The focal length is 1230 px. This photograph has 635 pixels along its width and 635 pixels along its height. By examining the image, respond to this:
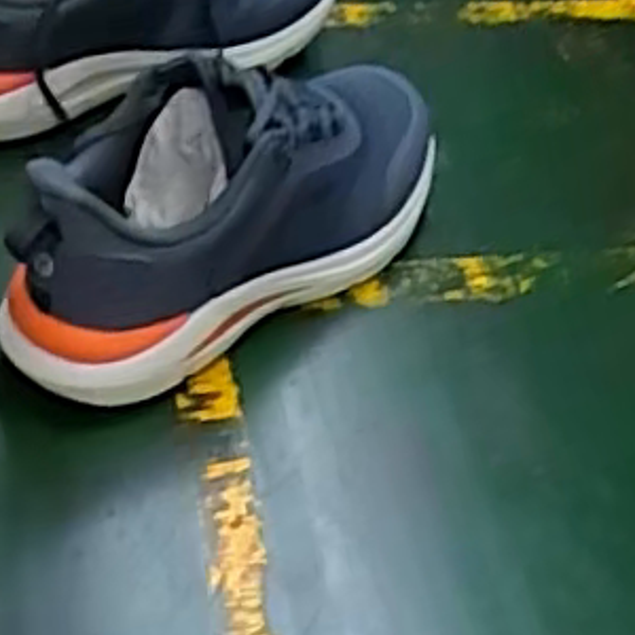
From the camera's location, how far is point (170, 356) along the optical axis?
2.060 feet

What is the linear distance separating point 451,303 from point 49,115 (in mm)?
282

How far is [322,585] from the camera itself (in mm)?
573

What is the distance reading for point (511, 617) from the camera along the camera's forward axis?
0.579m

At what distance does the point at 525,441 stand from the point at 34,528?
10.13 inches

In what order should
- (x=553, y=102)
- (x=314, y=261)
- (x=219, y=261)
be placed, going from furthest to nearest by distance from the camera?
(x=553, y=102)
(x=314, y=261)
(x=219, y=261)

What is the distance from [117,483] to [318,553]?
0.107m

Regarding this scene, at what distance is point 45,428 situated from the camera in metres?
0.634

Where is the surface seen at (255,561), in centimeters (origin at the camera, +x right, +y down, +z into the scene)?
(-2.9, 11.4, 58.2)

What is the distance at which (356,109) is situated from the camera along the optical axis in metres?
0.712

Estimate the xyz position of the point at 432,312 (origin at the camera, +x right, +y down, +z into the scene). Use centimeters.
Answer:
(6.7, -0.3, 72.6)

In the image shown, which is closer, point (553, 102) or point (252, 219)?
point (252, 219)

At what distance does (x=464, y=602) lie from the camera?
0.580m

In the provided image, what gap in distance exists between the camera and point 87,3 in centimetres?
75.8

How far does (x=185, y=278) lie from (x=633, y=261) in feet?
1.006

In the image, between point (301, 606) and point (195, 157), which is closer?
point (301, 606)

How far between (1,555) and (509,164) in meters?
0.465

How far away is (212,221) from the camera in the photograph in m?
0.604

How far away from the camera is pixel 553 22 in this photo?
98.3cm

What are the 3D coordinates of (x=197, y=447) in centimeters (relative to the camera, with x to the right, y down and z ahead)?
(-6.0, 6.6, 62.3)

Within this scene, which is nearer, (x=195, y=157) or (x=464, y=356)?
(x=195, y=157)

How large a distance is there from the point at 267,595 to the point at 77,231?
0.189m

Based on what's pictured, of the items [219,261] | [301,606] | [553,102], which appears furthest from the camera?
[553,102]
